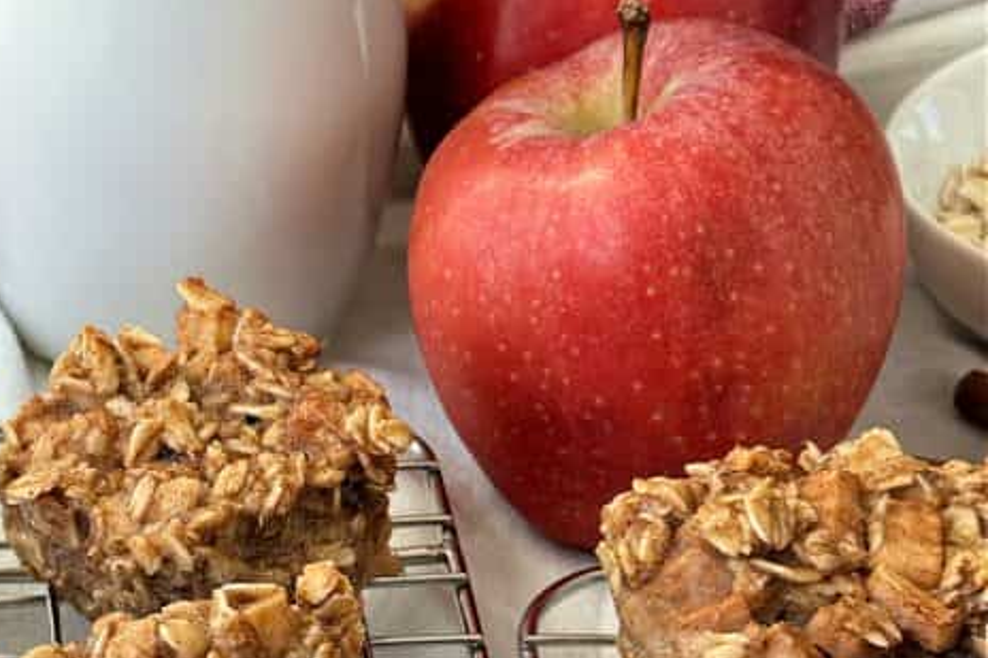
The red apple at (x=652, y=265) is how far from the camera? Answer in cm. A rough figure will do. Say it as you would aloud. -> Sixty-eight centimetres
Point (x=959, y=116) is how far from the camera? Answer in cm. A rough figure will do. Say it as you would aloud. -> Seventy-eight centimetres
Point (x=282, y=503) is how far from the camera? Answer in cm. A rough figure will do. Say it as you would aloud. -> Sixty-four centimetres
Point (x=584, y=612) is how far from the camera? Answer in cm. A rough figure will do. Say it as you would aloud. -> Sixty-nine centimetres
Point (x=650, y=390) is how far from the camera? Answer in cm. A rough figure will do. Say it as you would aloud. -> Sixty-nine centimetres
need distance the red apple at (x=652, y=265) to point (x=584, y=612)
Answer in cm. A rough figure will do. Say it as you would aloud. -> Six centimetres
